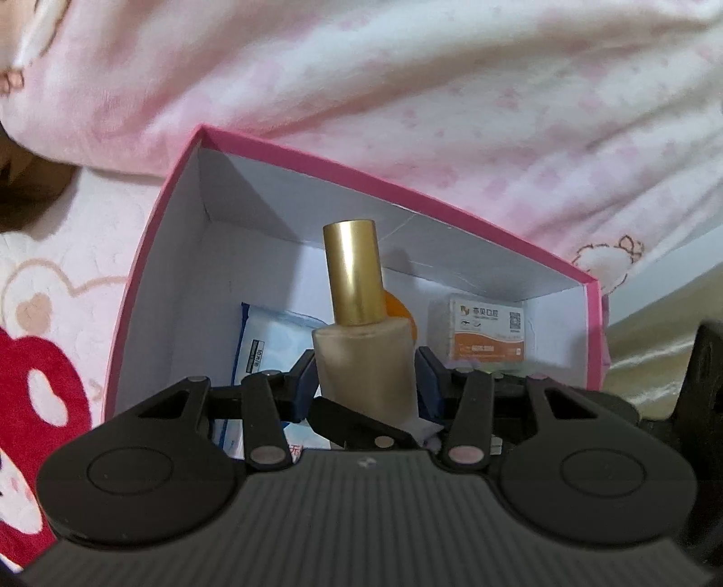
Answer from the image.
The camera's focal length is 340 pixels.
What is the distance between the camera and the point at (618,300) (cm)?
Answer: 72.7
I'd like to know the distance between the point at (289,467) and the point at (586,408). Answer in cm.
Answer: 7.5
Let me know the depth of the point at (198,229). Answer in cm.
Answer: 20.1
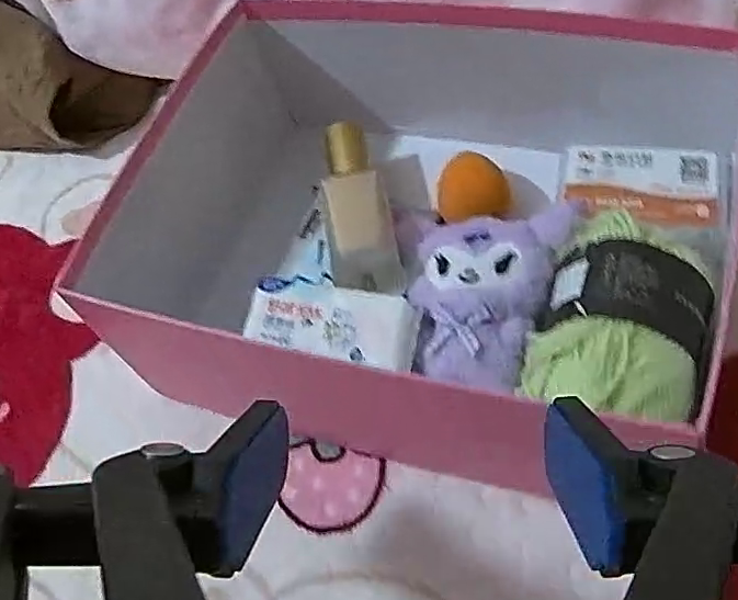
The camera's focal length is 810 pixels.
What is the distance between the camera and the point at (285,501) (cm)?
Answer: 39.2
I'd like to know the distance between the point at (285,501) and the point at (492,451). Answer in cm.
Answer: 11.7
Let me know the depth of the point at (389,341). Answer in cm.
Answer: 38.8
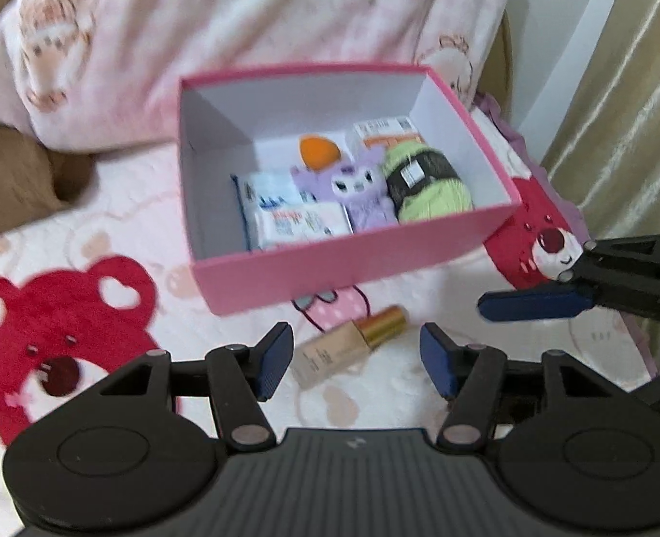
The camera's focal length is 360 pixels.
What is the distance between the camera and the point at (151,193) (cm)?
Answer: 35.5
I'd like to know the distance between the point at (459,206) and the point at (151,193). Answer in cm.
Answer: 32.1
Let me know the depth of the point at (365,424). Answer in cm.
Answer: 28.6
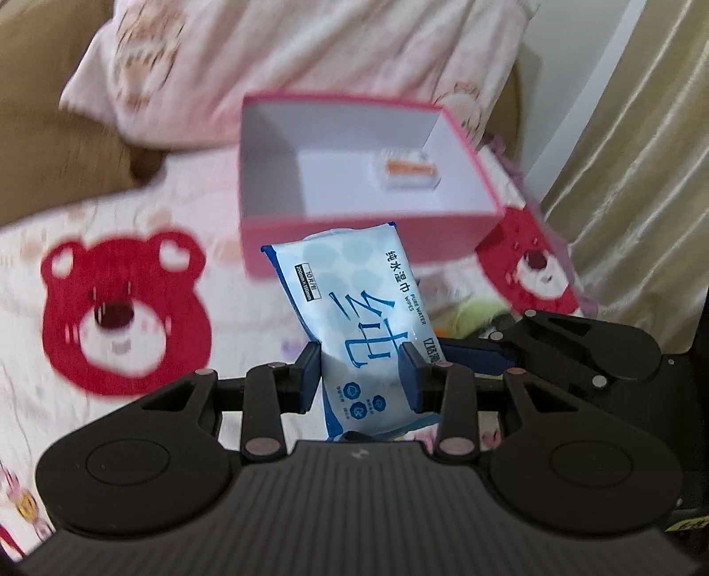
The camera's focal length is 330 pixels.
What is the distance between the camera and the point at (575,37) (cm)?
Answer: 56.4
I'd like to know the distance between the point at (575,37) and the point at (343,44). Answer in cm.
Answer: 70.9
Let me know the depth of the point at (575,216). Answer in cm.
Answer: 71.2
